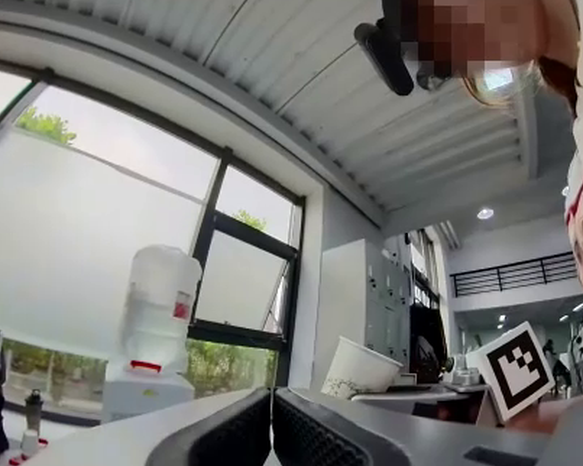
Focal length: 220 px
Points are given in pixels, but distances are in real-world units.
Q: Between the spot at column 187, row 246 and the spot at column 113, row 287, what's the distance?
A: 0.57 metres
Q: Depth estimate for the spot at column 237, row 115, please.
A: 1.75 metres
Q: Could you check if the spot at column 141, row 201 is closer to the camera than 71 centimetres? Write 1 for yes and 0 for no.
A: 0
